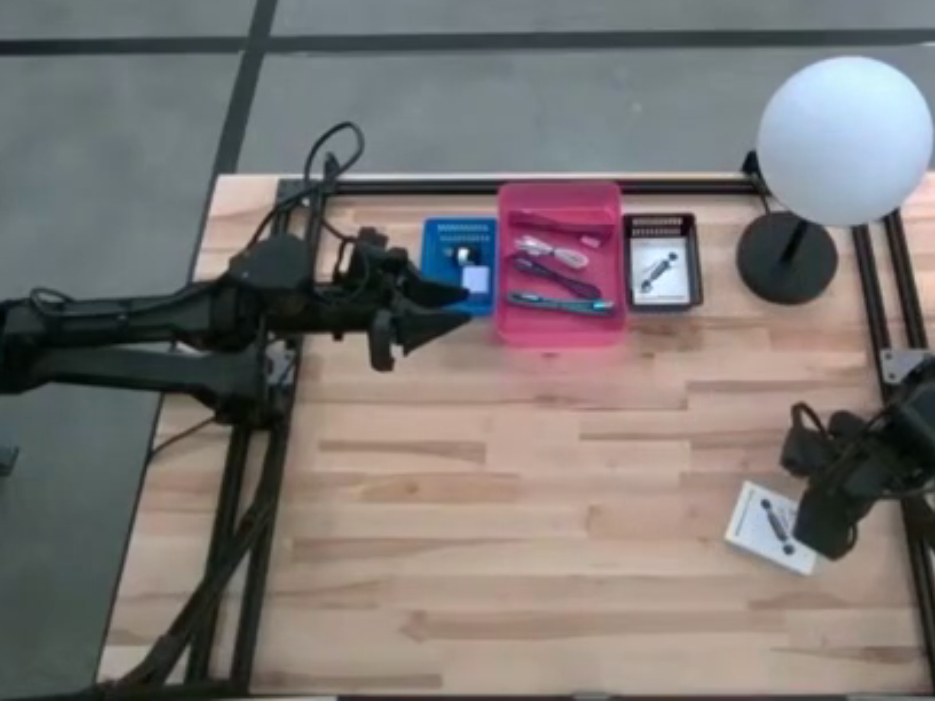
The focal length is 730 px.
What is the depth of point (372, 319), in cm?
70.1
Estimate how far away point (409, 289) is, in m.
0.820
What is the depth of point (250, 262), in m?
0.691
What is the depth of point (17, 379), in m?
0.733
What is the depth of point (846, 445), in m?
0.850
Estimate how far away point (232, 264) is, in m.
0.689
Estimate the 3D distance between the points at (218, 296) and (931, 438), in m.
0.735
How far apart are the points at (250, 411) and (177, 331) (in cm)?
21.7
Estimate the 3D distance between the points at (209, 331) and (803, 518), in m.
0.681
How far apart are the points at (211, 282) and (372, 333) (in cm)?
19.5
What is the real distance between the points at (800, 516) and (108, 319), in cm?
77.8
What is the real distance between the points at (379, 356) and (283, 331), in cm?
12.9
